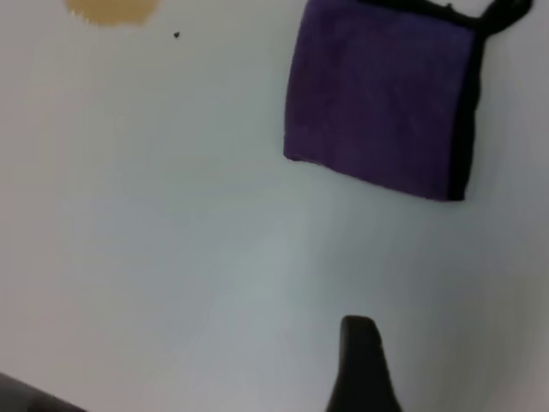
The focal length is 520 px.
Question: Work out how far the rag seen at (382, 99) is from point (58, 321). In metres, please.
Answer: 0.248

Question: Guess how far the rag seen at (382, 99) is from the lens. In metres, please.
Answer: 0.323

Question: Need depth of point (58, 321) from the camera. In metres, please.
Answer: 0.336

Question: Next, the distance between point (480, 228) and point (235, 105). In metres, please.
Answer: 0.172

